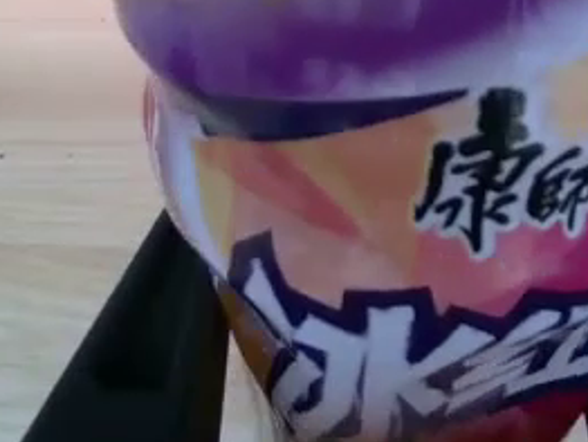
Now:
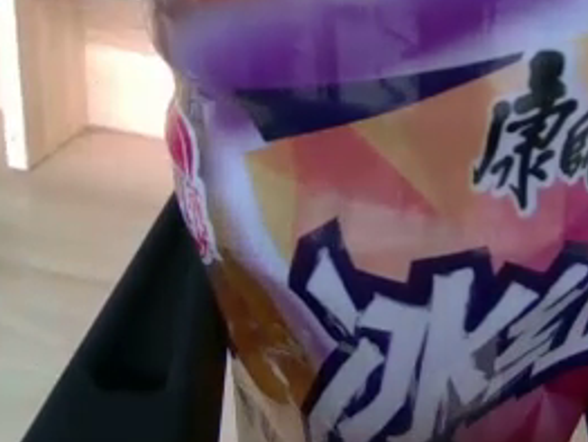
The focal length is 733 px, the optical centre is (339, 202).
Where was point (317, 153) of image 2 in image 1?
moved
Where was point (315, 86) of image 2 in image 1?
moved
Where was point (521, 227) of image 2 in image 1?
moved
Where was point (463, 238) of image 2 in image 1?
moved
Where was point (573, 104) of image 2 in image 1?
on the gripper
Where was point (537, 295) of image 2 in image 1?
on the gripper
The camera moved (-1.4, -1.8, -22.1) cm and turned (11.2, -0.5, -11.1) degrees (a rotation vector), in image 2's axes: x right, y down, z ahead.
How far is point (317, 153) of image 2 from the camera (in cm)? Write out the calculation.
Match in image 1: it moved, so can't triangulate
Depth ≈ 6.8 cm
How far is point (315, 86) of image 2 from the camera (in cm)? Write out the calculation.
Match in image 1: it moved, so can't triangulate
Depth ≈ 6.4 cm
